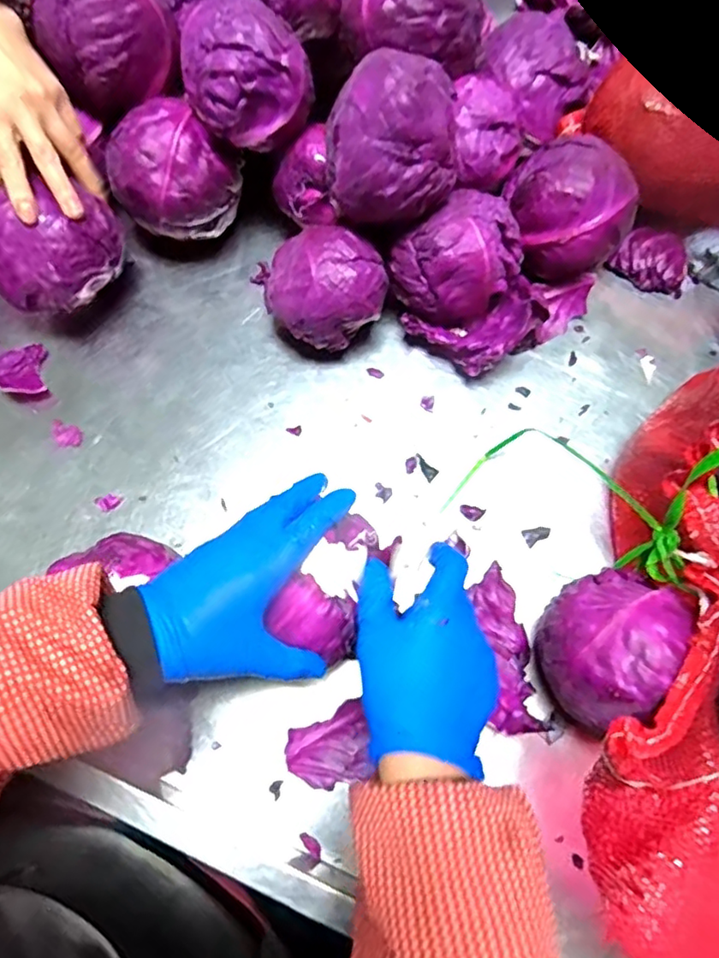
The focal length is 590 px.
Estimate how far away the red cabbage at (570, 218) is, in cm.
52.4
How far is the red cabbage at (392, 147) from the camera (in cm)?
44.4
